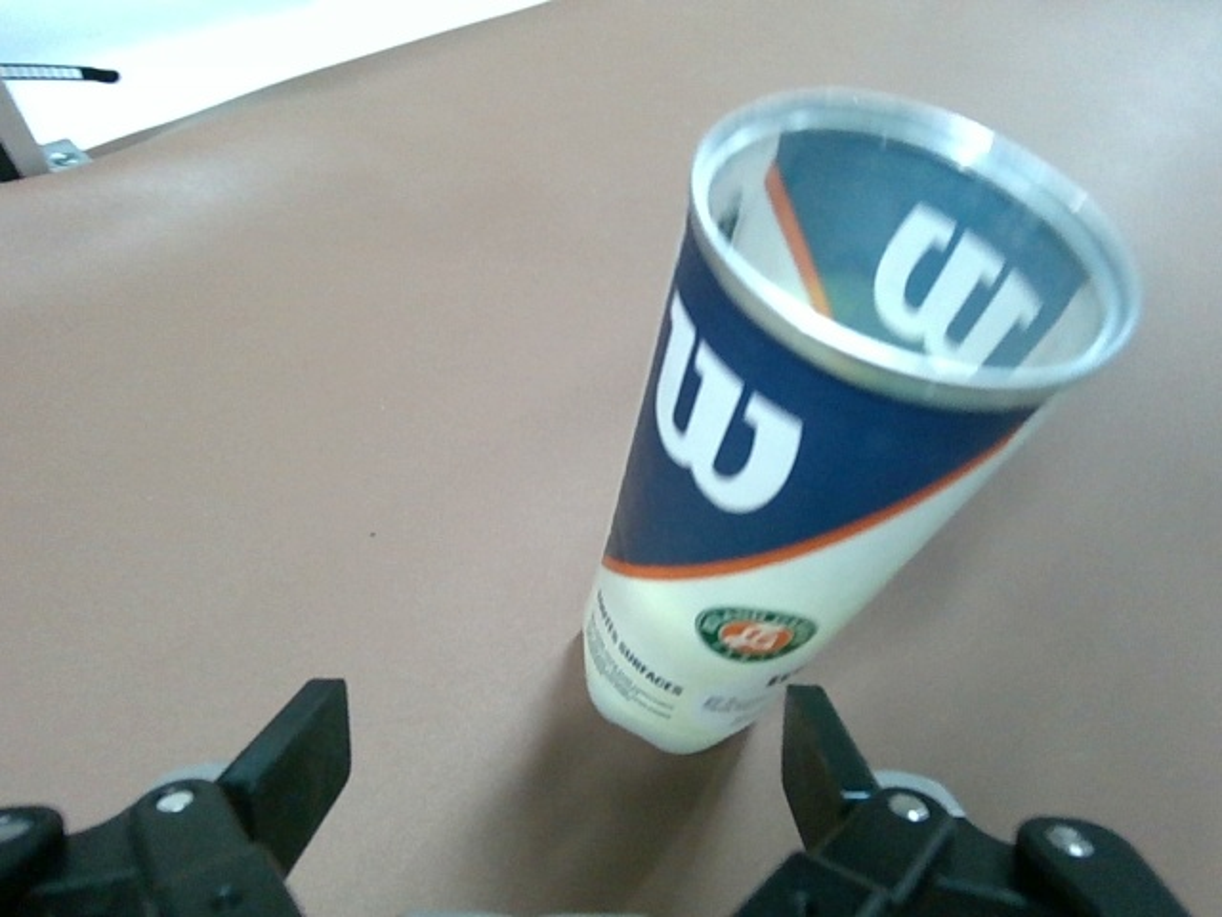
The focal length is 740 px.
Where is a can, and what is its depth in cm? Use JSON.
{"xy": [841, 411], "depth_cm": 11.4}
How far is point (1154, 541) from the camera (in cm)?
36.1
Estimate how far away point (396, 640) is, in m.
0.28
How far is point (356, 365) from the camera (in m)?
0.36
